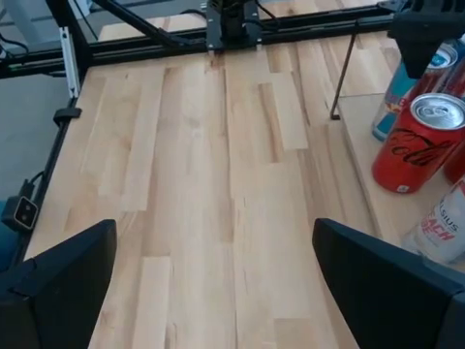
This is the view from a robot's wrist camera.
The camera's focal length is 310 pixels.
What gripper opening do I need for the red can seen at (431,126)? 0.066 m
